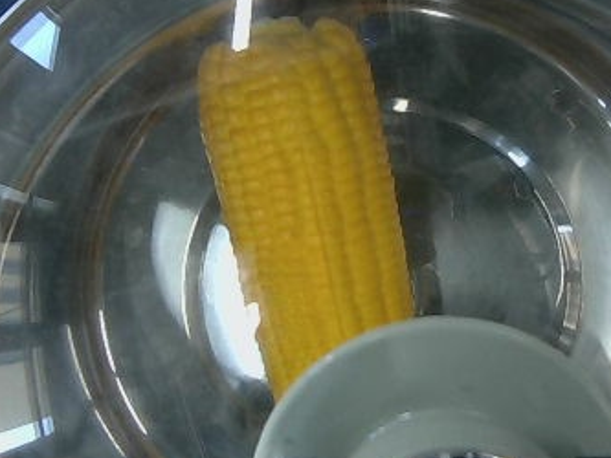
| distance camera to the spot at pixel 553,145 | 10.5 in |
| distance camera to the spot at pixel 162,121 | 9.1 in |
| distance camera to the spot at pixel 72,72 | 7.7 in |
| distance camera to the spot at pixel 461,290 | 11.5 in |
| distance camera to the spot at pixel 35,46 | 7.3 in |
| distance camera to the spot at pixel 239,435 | 11.1 in |
